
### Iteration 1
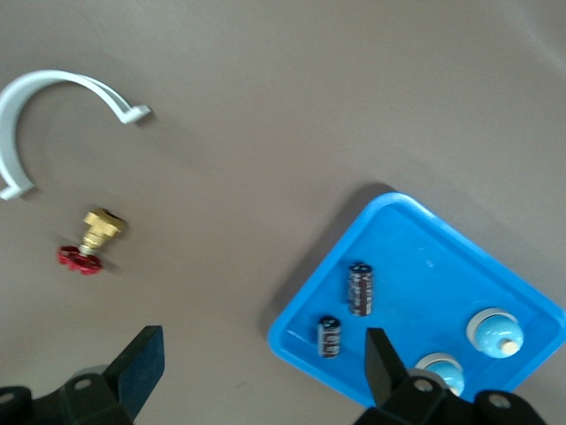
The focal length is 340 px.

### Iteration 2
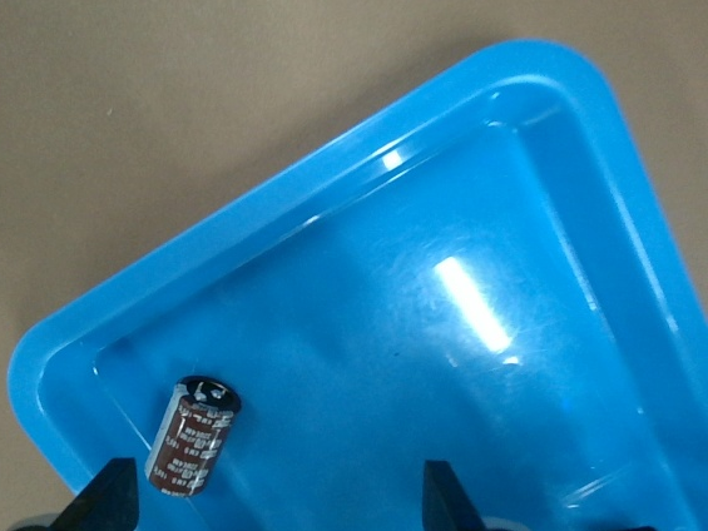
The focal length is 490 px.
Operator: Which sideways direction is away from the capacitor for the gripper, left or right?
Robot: Right
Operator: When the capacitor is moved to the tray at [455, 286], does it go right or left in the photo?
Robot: Right
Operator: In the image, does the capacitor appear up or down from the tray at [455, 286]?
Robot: Down
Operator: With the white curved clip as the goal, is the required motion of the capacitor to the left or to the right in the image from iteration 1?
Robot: Left
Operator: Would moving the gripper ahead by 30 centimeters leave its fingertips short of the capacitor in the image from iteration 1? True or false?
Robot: False
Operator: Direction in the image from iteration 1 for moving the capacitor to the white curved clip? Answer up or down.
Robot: Up
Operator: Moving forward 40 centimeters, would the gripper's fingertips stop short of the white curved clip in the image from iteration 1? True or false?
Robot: False
